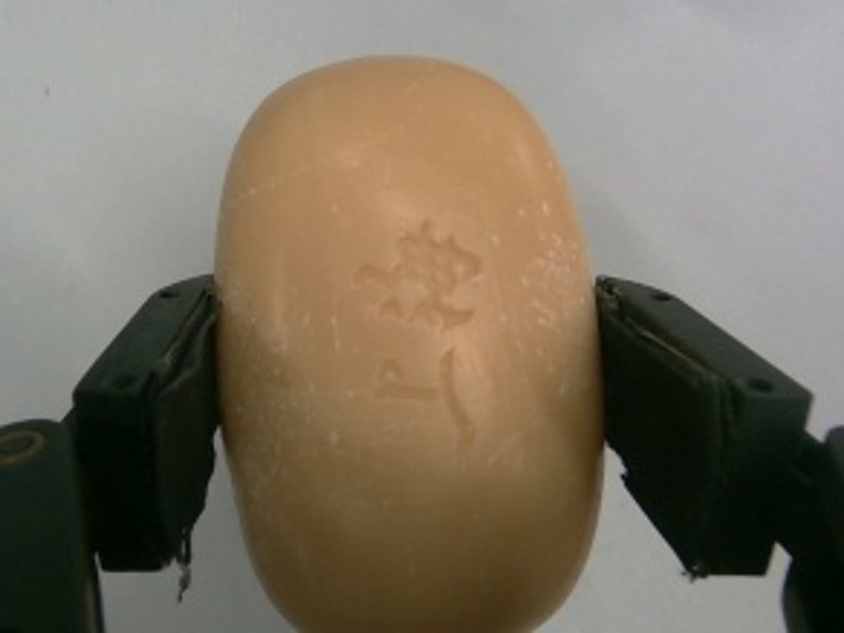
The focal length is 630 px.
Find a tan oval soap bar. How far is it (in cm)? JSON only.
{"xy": [411, 388], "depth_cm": 7.5}
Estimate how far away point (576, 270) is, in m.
0.088
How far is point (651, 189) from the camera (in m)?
0.194
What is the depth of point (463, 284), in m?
0.079
